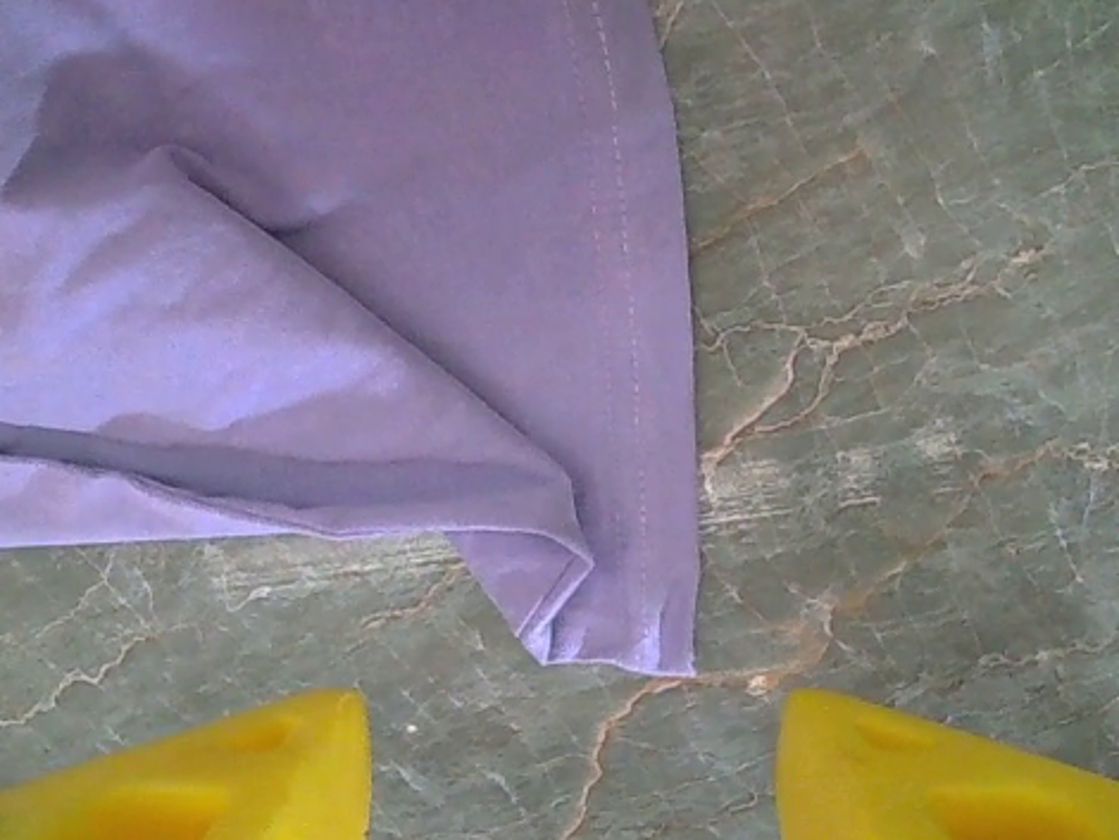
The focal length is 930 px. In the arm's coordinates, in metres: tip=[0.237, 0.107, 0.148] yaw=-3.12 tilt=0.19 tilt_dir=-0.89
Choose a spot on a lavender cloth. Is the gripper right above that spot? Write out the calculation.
Lavender cloth: pixel (241, 201)
Spot straight below the gripper: (639, 369)
Offset right in the image ~ -0.093 m
Offset up in the image ~ 0.038 m
Image right, in the arm's axes = (cos(yaw), sin(yaw)) = (cos(-3.12), sin(-3.12)) = (-1.000, -0.022)
Image up, in the arm's axes = (-sin(yaw), cos(yaw)) = (0.022, -1.000)
Move = offset right * image right + offset up * image up = -0.093 * (-1.000, -0.022) + 0.038 * (0.022, -1.000) = (0.094, -0.036) m
Goal = tip + move = (0.237, 0.107) + (0.094, -0.036) = (0.331, 0.071) m
Distance to move = sqrt(0.094**2 + (-0.036)**2) = 0.101 m
Lined up (within 0.02 m)? 0.101 >= 0.02, so no
